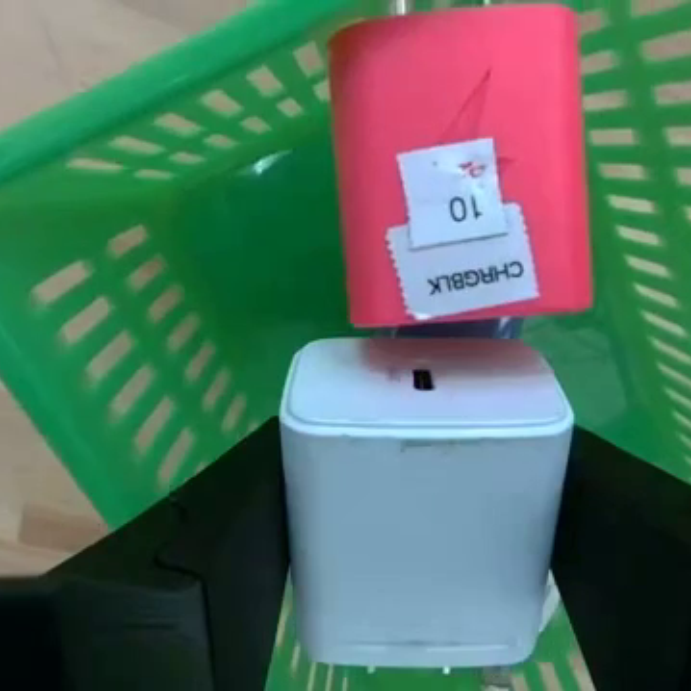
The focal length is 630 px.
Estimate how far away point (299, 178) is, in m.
0.133
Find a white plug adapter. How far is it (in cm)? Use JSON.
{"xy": [428, 422], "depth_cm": 7.9}
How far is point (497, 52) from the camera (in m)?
0.075
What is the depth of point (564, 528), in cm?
8.9
